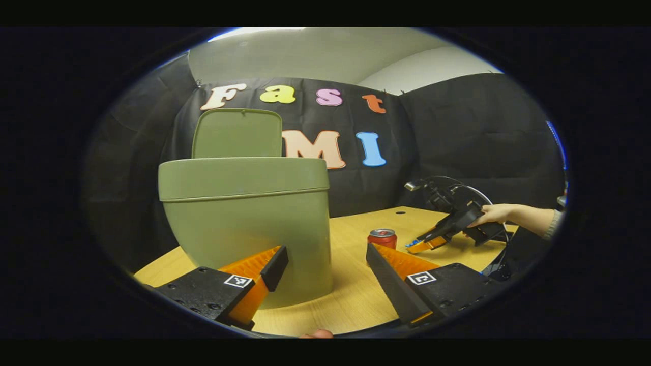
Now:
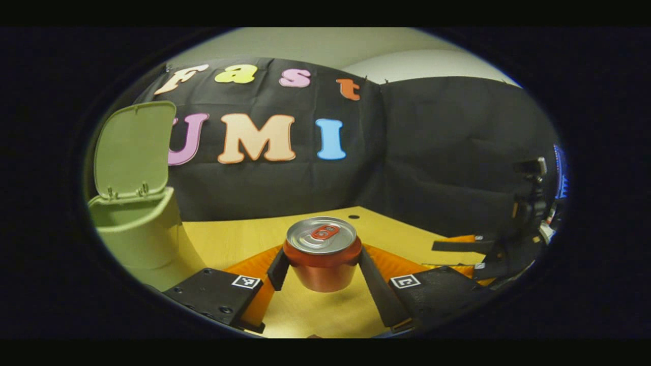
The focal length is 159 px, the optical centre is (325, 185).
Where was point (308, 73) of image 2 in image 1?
[337, 92]
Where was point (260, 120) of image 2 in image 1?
[311, 135]
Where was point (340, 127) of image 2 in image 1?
[377, 138]
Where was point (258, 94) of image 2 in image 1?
[303, 113]
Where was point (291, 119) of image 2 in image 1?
[336, 133]
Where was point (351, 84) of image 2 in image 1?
[375, 99]
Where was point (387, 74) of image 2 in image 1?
[400, 84]
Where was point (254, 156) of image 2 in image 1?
hidden
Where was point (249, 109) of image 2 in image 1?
[300, 126]
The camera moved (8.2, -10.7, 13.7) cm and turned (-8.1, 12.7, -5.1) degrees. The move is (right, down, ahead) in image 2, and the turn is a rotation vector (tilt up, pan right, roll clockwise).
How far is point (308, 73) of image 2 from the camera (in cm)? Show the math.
Match in image 1: (337, 92)
Lens distortion: too large to triangulate
Estimated depth ≈ 75.9 cm
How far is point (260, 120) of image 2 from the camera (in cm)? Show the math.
Match in image 1: (311, 135)
Lens distortion: too large to triangulate
Estimated depth ≈ 69.6 cm
